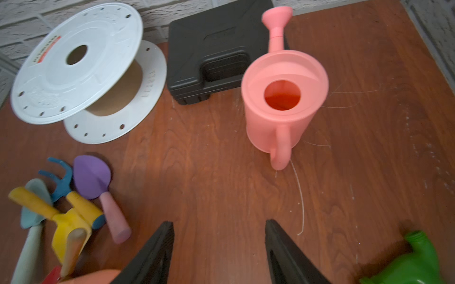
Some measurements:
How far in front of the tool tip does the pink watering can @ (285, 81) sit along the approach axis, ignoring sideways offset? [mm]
That'd be 133 mm.

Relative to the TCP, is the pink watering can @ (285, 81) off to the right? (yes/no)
Yes.

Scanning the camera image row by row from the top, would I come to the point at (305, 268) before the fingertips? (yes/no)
No.

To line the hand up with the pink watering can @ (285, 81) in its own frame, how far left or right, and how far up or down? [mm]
It's 75 mm to the right and 62 mm up.

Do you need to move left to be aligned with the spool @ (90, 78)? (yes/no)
Yes.

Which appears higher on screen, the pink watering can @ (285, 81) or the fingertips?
In the image, the pink watering can @ (285, 81) appears higher than the fingertips.

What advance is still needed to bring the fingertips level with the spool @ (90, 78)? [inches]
About 10 in.

